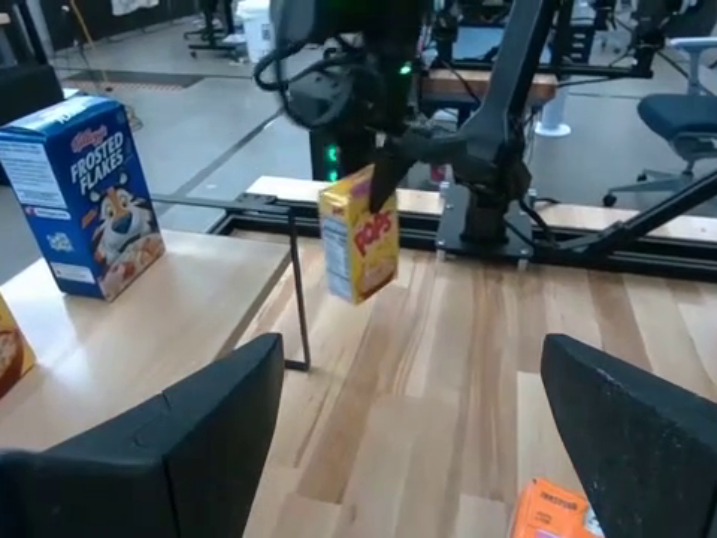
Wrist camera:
**Question:** Please, the length of the blue cereal box @ column 64, row 148? (Unit: centimeters) Say it as you would aloud.
**Answer:** Thirteen centimetres

**Question:** To pick up the blue cereal box @ column 64, row 148, how wide is it across? (Unit: centimeters) Say it as you would aloud.
**Answer:** Eight centimetres

**Question:** Is the orange box @ column 553, row 510 or is the blue cereal box @ column 64, row 148 the farther one from the camera?
**Answer:** The blue cereal box

**Question:** Based on this photo, what's the distance between the orange box @ column 553, row 510 and the blue cereal box @ column 64, row 148? (Unit: centimeters) Say it as you would aloud.
**Answer:** Thirty-four centimetres

